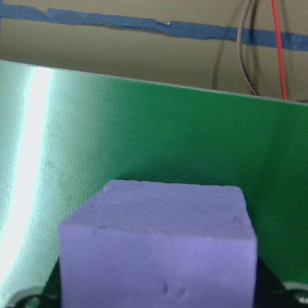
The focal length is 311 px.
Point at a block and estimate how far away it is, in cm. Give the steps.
Pixel: (157, 243)
Endpoints: (58, 243), (257, 243)
Apparent span = 257 - 58 = 199 px
Actual span ≈ 6.1 cm
Depth = focal length * actual span / apparent span = 311 * 6.1 / 199 = 9.5 cm
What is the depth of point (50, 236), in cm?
16.4
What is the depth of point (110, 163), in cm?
15.2
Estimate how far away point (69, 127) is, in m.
0.155
